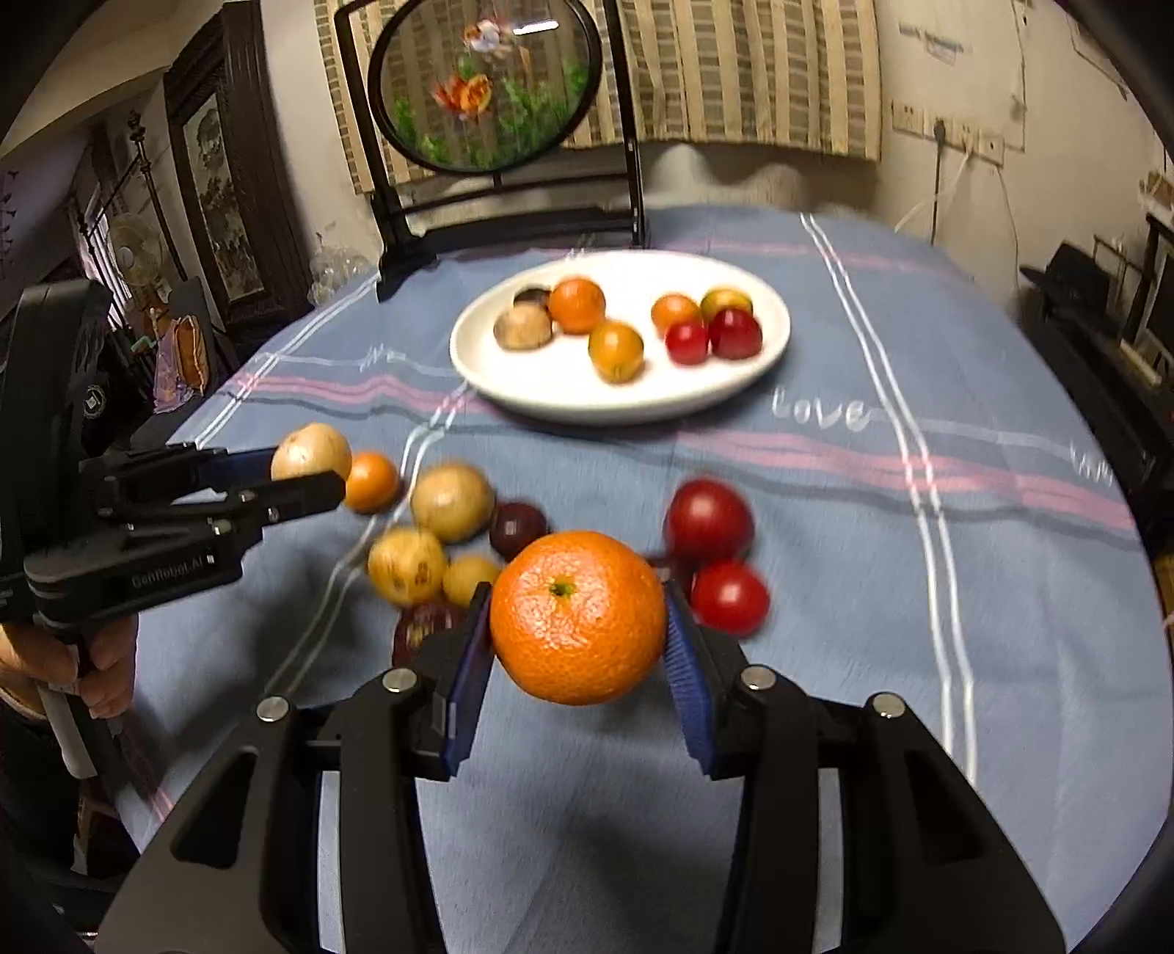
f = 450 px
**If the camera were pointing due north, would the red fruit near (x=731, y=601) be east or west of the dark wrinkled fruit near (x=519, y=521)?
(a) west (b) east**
(b) east

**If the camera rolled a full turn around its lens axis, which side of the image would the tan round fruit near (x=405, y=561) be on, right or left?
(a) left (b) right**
(a) left

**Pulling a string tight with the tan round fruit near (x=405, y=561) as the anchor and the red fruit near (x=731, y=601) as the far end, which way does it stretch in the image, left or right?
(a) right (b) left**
(a) right

